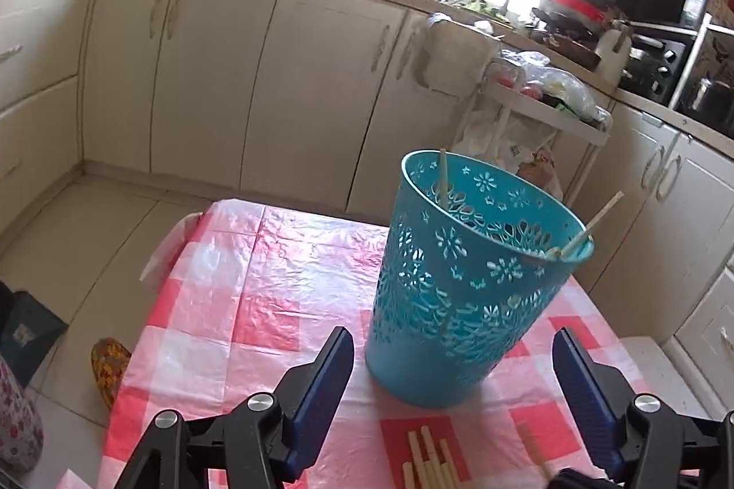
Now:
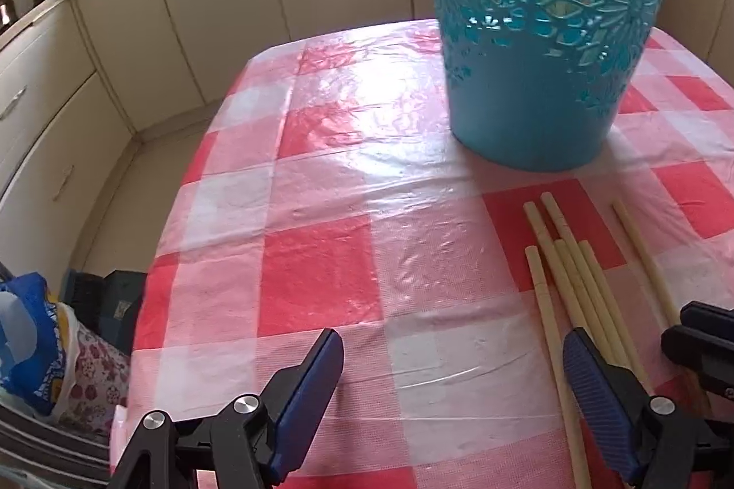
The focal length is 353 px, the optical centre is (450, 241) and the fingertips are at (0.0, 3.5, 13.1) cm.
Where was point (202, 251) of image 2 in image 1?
[169, 400]
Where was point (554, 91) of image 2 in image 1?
[444, 371]
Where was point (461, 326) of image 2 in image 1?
out of view
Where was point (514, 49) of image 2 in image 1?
[424, 345]
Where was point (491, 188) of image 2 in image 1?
[388, 415]
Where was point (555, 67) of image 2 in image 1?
[449, 360]
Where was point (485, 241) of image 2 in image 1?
[378, 454]
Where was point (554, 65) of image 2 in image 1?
[448, 359]
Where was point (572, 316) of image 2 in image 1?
out of view
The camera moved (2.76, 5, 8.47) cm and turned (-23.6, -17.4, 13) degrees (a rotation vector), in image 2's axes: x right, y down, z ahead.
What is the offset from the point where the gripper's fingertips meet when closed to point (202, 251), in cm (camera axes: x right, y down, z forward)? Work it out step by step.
In image 1: (169, 400)
Lens distortion: too large to triangulate
Depth by eye ≈ 15.5 cm
Right of the camera ≈ -13.3 cm
Down from the camera ≈ 0.5 cm
From the fingertips = (right, down, depth) − fingertips = (-13.3, 0.5, 15.5) − (0.0, 3.5, 13.1) = (-13.3, -3.0, 2.4) cm
If I closed now, would that point be between the fingertips? no
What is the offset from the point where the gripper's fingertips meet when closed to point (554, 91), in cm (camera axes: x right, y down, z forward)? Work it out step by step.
In image 1: (444, 371)
Lens distortion: too large to triangulate
Depth by eye ≈ 14.2 cm
Right of the camera ≈ 4.6 cm
Down from the camera ≈ -6.7 cm
From the fingertips = (right, down, depth) − fingertips = (4.6, -6.7, 14.2) − (0.0, 3.5, 13.1) = (4.6, -10.2, 1.1) cm
If I closed now, would that point be between the fingertips? no
